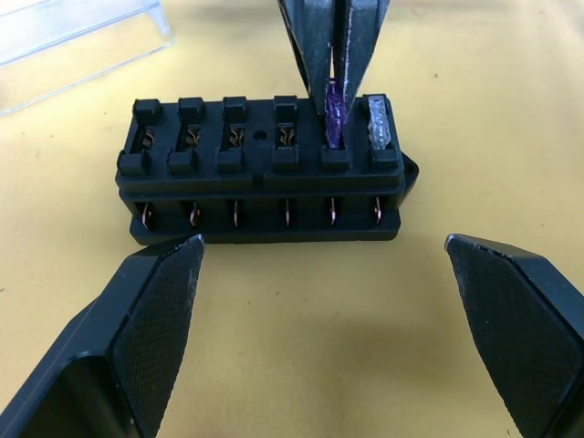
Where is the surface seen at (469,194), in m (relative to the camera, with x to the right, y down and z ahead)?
(0.064, -0.008, 0.130)

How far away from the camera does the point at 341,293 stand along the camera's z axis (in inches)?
4.55

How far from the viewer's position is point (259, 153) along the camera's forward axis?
112mm

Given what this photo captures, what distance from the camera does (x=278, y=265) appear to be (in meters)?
0.122

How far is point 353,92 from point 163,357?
0.085m

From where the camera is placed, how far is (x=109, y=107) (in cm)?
16.7

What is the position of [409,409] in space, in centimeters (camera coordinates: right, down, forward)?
(3.1, 5.1, 9.5)

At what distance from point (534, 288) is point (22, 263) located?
0.502 feet

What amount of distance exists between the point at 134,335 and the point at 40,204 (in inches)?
4.26

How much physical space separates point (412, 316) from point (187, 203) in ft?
0.260

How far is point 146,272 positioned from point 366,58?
82 millimetres

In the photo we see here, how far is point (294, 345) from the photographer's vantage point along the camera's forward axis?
0.108 m

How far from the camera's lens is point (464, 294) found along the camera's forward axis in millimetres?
91

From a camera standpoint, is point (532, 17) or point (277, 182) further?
point (532, 17)

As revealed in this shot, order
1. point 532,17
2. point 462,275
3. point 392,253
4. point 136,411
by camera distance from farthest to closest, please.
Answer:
point 532,17 → point 392,253 → point 462,275 → point 136,411

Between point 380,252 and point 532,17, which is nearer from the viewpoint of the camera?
point 380,252

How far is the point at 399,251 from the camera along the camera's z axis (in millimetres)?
122

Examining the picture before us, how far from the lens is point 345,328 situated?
0.110 m

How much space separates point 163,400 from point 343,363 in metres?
0.052

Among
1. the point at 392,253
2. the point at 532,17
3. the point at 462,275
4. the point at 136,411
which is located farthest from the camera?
the point at 532,17

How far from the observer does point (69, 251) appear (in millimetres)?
128

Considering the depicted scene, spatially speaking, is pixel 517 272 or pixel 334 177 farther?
pixel 334 177

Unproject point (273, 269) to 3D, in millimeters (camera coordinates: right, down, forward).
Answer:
(-6, 18, 122)
